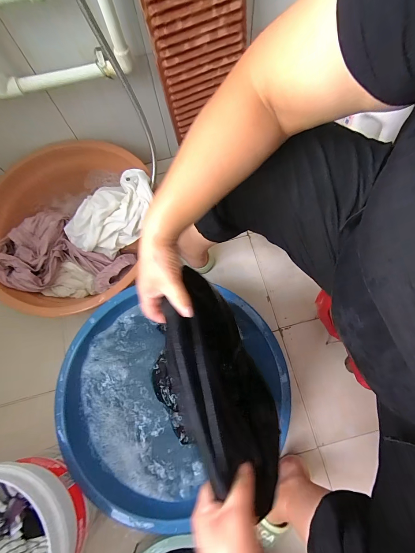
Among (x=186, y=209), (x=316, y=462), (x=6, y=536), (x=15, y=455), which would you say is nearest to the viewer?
(x=186, y=209)

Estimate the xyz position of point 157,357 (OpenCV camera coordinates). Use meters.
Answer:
(-0.117, 0.194, 0.606)

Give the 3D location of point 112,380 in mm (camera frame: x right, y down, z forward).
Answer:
(-218, 245, 591)

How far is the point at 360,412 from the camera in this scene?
63.3 cm

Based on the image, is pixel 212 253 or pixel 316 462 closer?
pixel 316 462

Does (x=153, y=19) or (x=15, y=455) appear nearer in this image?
(x=153, y=19)

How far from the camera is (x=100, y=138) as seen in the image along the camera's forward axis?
793mm

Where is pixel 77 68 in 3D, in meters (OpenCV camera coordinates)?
(-0.280, -0.448, 0.598)

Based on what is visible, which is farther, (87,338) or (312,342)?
(312,342)

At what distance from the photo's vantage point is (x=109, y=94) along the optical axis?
66.2 centimetres

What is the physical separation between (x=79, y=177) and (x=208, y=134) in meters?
0.664

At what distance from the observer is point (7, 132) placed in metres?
0.725

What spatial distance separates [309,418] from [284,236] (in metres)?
0.503

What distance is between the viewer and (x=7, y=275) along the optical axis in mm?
687

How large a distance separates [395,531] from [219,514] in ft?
0.796

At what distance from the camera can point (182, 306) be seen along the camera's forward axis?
32.9cm

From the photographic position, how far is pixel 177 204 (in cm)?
30.6

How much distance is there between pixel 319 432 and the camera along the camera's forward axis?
62.2 centimetres

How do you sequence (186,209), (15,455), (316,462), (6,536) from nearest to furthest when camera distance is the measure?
(186,209), (6,536), (316,462), (15,455)

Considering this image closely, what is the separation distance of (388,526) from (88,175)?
0.987 metres

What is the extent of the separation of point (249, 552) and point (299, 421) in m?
0.501

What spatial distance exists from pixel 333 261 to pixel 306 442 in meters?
0.508

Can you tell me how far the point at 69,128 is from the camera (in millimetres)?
741
